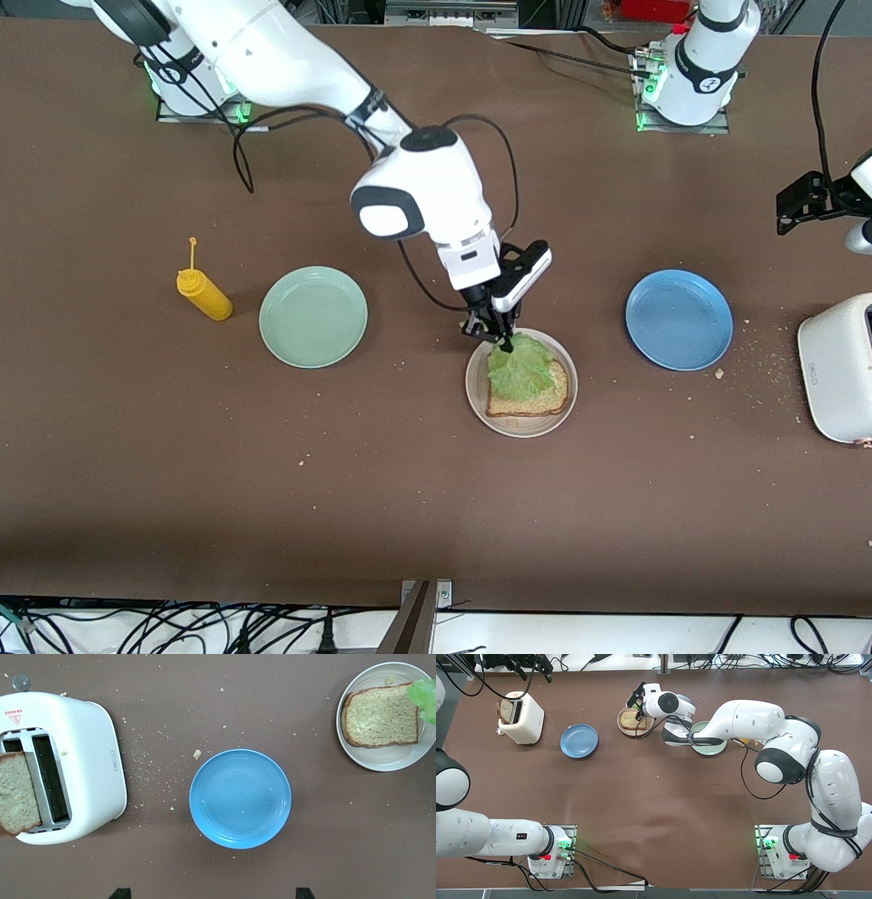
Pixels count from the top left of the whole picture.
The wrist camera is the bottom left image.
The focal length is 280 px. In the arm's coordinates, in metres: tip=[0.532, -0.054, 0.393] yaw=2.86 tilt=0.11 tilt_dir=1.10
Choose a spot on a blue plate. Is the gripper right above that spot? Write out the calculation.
Blue plate: pixel (239, 797)
Where the gripper would land: (231, 782)
Gap right in the picture ~ 0.016 m
Gap up in the picture ~ -0.032 m
Picture right, in the arm's axes = (cos(yaw), sin(yaw)) = (cos(2.86), sin(2.86)) = (-0.961, 0.278)
Picture up, in the arm's axes = (-sin(yaw), cos(yaw)) = (-0.278, -0.961)
Move = gap right * picture right + gap up * picture up = 0.016 * (-0.961, 0.278) + (-0.032) * (-0.278, -0.961) = (-0.006, 0.035) m
New position = tip + move = (0.532, -0.054) + (-0.006, 0.035) = (0.526, -0.019) m
Length of the move = sqrt((-0.006)**2 + 0.035**2) = 0.036 m
Lined up (within 0.02 m)? 0.036 >= 0.02, so no
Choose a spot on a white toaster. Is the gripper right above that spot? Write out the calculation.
White toaster: pixel (79, 757)
Where the gripper would land: (231, 782)
Gap right in the picture ~ -0.215 m
Gap up in the picture ~ 0.066 m
Picture right, in the arm's axes = (cos(yaw), sin(yaw)) = (cos(2.86), sin(2.86)) = (-0.961, 0.278)
Picture up, in the arm's axes = (-sin(yaw), cos(yaw)) = (-0.278, -0.961)
Move = gap right * picture right + gap up * picture up = -0.215 * (-0.961, 0.278) + 0.066 * (-0.278, -0.961) = (0.188, -0.123) m
New position = tip + move = (0.532, -0.054) + (0.188, -0.123) = (0.720, -0.177) m
Length of the move = sqrt(0.188**2 + (-0.123)**2) = 0.225 m
Lined up (within 0.02 m)? 0.225 >= 0.02, so no
